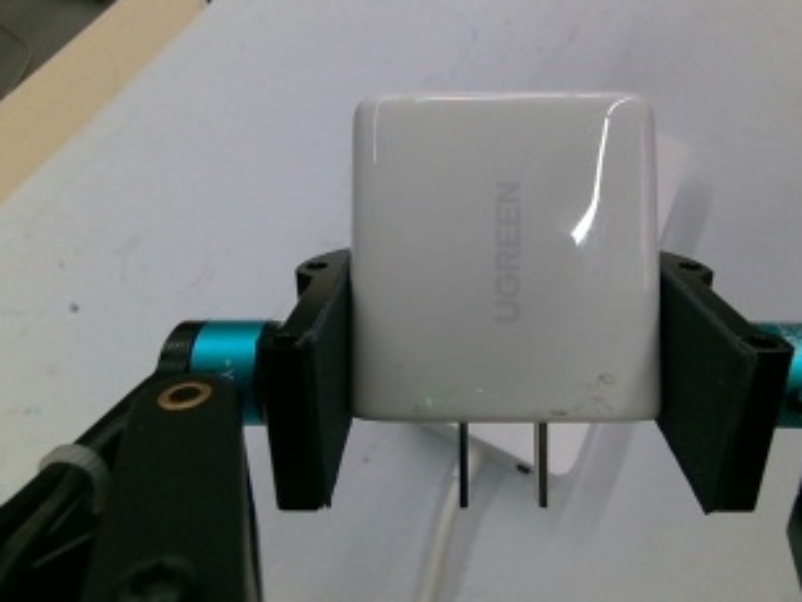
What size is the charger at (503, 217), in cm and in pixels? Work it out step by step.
True span ≈ 5.5 cm
Endpoints: (502, 97), (506, 423)
Span in pixels = √((506 − 502)² + (423 − 97)²) = 326 px
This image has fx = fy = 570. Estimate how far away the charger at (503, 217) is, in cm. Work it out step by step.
Depth = focal length × true span ÷ span in pixels = 570 × 5.5 ÷ 326 = 9.6 cm
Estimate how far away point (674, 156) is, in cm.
33.5
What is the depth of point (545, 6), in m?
0.443
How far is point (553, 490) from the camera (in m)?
0.273
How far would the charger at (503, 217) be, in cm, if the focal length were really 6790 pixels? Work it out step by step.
Depth = focal length × true span ÷ span in pixels = 6790 × 5.5 ÷ 326 = 114.6 cm
